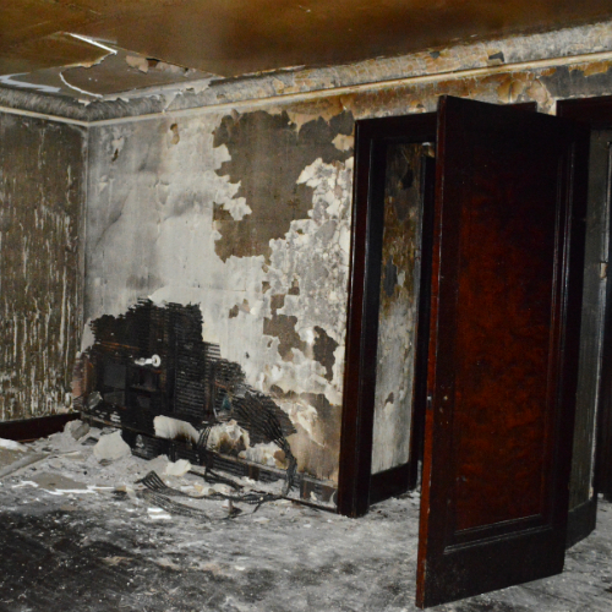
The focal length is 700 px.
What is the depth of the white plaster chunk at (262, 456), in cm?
435.9
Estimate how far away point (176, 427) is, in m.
4.873
